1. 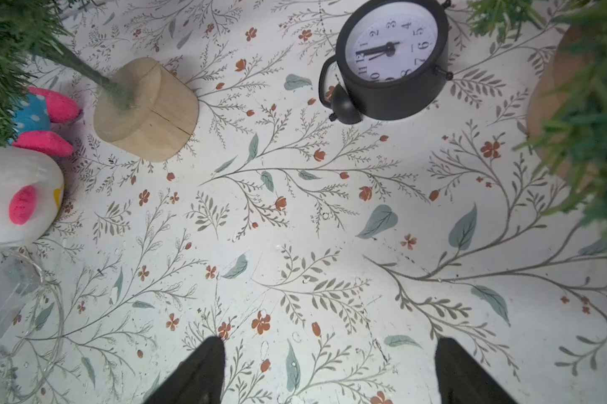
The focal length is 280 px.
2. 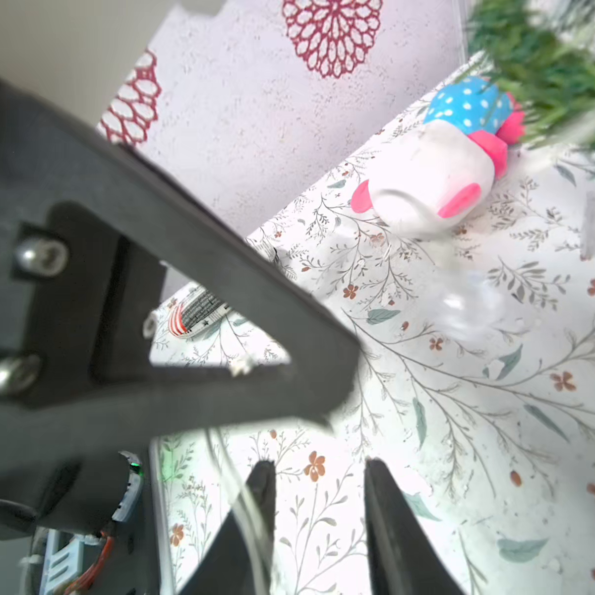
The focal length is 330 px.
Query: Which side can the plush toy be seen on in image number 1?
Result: left
